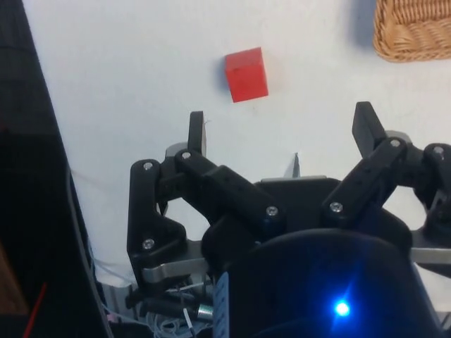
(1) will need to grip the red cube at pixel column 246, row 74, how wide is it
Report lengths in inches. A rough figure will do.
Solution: It measures about 2 inches.
